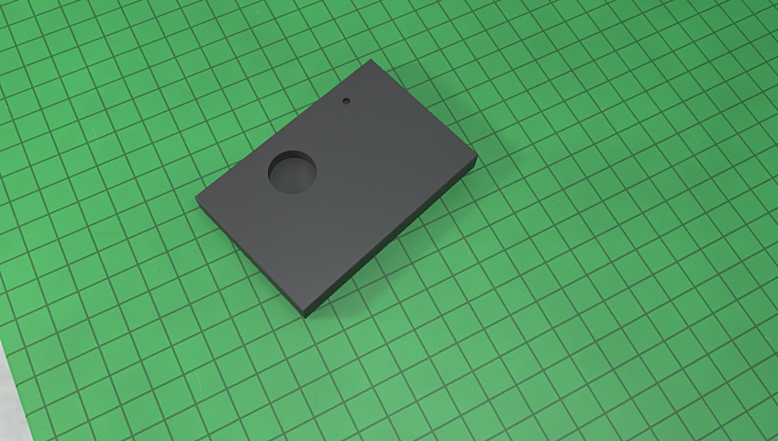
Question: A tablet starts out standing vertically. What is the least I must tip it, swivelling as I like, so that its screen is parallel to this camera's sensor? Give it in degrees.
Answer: 67

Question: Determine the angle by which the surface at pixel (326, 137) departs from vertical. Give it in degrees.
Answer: 90

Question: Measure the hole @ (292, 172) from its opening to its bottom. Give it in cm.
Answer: 0.9

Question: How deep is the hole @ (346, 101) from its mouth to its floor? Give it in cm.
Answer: 0.3

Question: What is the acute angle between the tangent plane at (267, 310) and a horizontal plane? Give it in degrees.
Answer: 0

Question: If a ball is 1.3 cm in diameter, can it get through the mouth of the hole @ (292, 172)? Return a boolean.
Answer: true

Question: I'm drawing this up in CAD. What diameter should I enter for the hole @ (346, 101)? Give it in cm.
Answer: 0.4

